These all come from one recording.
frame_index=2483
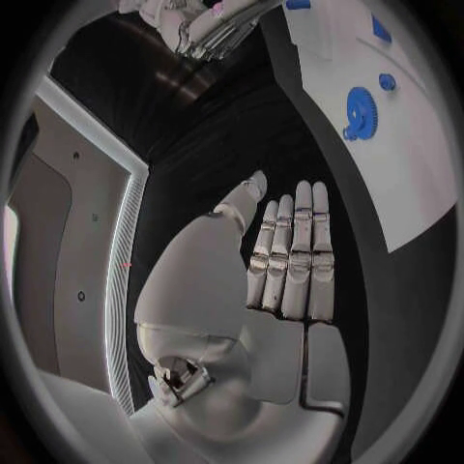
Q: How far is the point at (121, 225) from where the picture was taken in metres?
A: 1.21
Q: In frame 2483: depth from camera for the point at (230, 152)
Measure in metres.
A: 0.89
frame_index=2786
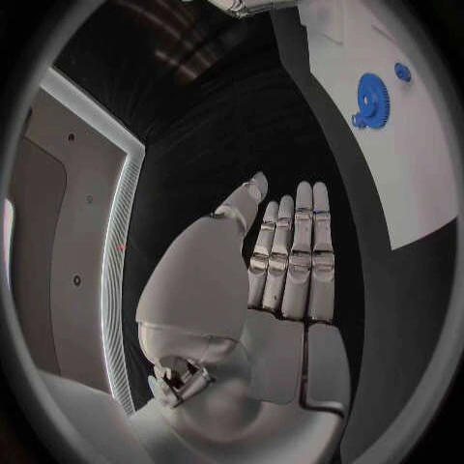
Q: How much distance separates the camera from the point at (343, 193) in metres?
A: 0.48
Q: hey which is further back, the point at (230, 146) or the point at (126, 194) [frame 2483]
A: point at (126, 194)
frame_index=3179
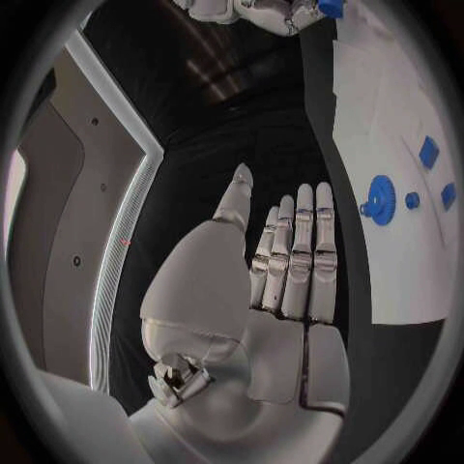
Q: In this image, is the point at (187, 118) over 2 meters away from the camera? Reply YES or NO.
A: NO
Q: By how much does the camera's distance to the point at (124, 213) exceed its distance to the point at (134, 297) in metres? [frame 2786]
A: 0.22
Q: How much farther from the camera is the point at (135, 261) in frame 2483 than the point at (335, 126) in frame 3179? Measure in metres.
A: 0.94
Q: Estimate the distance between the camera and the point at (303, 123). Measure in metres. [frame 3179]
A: 0.85
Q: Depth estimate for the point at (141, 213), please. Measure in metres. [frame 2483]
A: 1.36
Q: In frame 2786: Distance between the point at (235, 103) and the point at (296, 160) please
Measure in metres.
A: 0.68
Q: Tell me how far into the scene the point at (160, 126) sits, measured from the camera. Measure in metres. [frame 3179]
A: 1.33
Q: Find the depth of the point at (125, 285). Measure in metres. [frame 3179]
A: 1.09
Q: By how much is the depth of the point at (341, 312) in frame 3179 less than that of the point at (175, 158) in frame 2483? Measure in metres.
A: 0.84
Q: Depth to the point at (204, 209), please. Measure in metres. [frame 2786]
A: 0.80
